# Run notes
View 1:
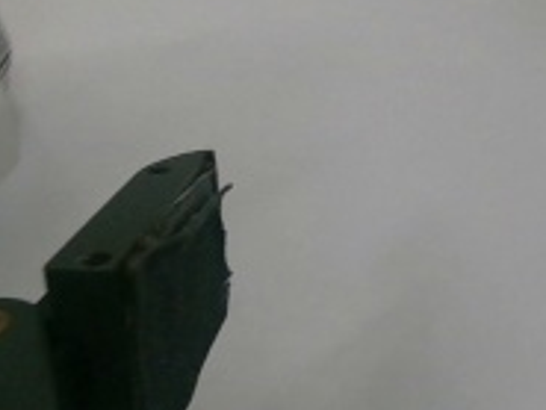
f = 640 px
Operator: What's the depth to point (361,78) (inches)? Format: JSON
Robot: {"value_in": 9.4}
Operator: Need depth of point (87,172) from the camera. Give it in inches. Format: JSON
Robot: {"value_in": 8.2}
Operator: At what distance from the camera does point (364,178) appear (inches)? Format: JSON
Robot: {"value_in": 8.1}
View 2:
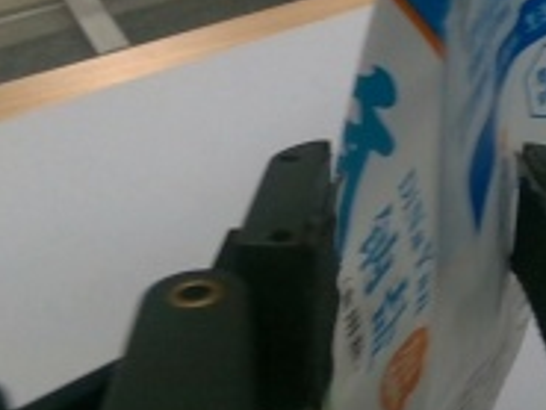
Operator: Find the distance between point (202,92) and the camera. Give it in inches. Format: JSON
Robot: {"value_in": 12.6}
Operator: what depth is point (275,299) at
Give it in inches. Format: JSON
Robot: {"value_in": 3.2}
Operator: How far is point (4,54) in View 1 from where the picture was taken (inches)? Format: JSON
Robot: {"value_in": 8.3}
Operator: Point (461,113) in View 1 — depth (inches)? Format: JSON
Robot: {"value_in": 8.9}
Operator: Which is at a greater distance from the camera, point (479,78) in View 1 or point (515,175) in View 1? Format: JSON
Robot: {"value": "point (479,78) in View 1"}
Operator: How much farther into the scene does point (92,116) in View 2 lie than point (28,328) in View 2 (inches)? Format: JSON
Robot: {"value_in": 3.0}
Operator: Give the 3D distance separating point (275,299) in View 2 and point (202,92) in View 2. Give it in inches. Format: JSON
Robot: {"value_in": 9.9}
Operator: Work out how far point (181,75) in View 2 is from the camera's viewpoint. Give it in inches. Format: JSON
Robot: {"value_in": 13.0}
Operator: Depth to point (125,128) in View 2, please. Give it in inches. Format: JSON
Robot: {"value_in": 12.0}
